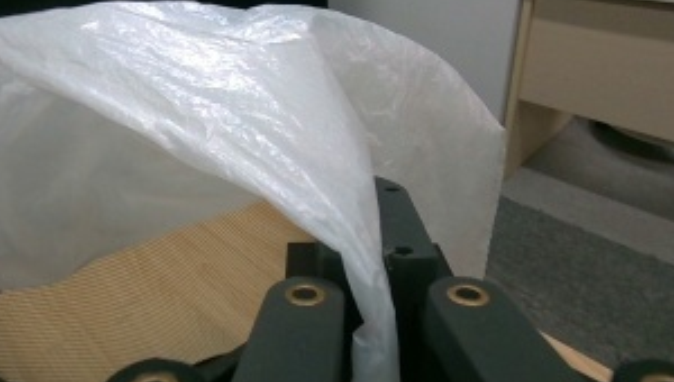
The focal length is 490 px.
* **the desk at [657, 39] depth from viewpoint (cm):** 122
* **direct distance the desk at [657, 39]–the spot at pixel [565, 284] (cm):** 66
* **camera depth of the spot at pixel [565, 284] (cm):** 134
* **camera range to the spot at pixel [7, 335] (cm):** 56
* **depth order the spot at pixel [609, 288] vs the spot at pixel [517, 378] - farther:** spot at pixel [609, 288]
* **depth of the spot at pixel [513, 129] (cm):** 163
